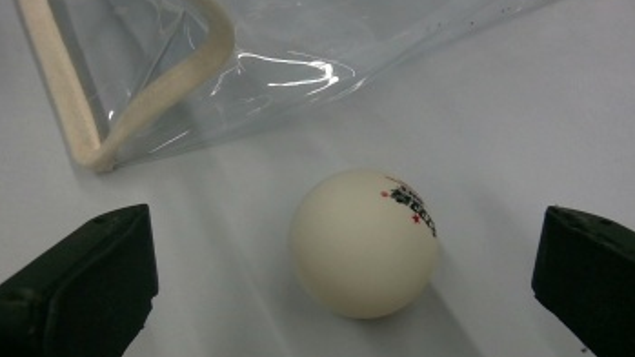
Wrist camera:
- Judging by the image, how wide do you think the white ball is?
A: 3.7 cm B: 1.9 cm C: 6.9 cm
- A
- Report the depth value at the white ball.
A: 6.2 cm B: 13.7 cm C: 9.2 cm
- C
